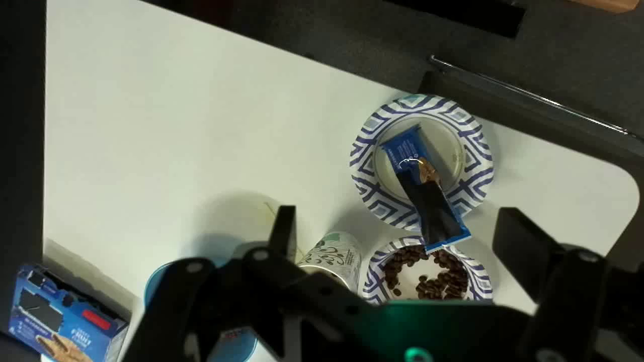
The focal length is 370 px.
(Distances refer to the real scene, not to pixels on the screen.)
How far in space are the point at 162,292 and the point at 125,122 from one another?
1.642ft

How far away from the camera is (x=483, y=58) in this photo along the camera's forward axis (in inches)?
43.31

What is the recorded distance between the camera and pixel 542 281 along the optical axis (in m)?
0.127

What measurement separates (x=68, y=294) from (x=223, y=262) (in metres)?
0.289

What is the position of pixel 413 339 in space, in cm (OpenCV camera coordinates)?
(1.8, 3.2, 7.4)

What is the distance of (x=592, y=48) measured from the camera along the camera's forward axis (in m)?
1.024

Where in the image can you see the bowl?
(237, 347)

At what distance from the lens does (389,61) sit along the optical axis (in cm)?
117.3

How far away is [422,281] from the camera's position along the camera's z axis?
471mm

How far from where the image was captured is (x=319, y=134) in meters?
0.452

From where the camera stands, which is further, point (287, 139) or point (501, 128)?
point (287, 139)

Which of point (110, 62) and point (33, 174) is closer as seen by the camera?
point (110, 62)

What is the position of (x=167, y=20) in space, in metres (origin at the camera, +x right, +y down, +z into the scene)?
(-0.195, -0.203, 0.461)

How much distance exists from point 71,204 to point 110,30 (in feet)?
0.954

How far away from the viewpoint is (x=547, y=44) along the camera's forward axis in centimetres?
104.9

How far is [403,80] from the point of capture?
3.864ft

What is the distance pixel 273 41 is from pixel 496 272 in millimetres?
1068

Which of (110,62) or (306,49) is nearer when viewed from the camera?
(110,62)
